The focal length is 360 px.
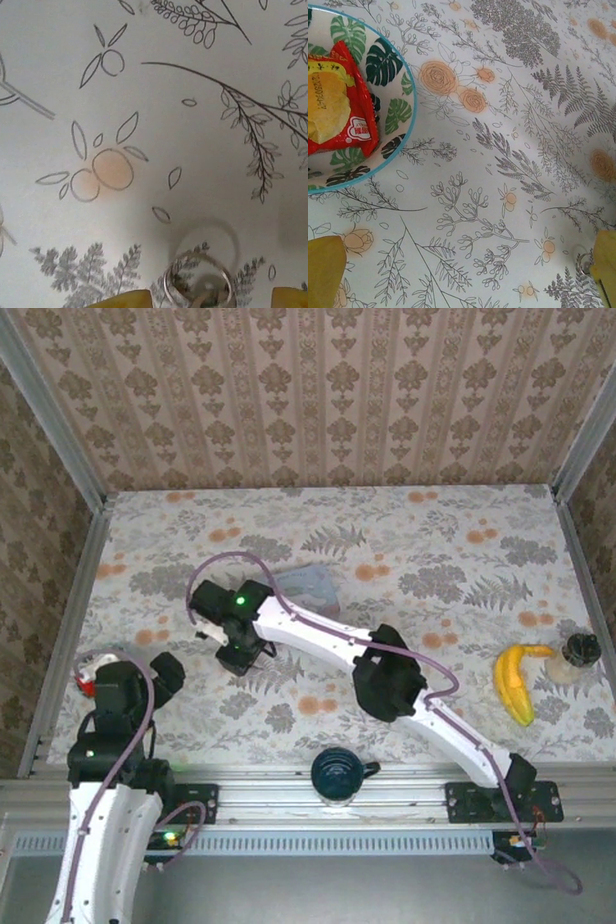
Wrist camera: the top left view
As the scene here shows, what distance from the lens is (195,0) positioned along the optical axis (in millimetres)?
96

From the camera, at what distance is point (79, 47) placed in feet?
0.34

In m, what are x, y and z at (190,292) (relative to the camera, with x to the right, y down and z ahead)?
(0.012, 0.044, 0.111)

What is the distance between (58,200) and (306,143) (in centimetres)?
7.6

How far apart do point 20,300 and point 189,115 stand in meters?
0.08

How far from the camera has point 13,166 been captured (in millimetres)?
112

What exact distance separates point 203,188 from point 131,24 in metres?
0.05

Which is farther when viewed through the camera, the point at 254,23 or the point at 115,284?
the point at 115,284

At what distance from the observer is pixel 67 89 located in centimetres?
10.5

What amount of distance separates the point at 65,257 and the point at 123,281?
2.0 cm

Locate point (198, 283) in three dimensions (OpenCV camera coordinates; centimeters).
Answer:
(1.4, 4.1, 11.0)

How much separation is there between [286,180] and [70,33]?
7.3 cm

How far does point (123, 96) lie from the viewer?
0.339 ft

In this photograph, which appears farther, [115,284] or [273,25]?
[115,284]

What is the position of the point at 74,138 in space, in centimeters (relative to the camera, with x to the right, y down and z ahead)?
(-2.3, -0.5, 10.8)

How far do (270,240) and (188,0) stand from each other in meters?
0.07

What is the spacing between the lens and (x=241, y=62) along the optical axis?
0.10m

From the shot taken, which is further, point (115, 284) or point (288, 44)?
point (115, 284)

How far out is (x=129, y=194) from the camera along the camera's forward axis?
0.356 ft

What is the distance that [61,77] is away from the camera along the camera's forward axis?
0.10m

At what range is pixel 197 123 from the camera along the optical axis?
0.333 feet
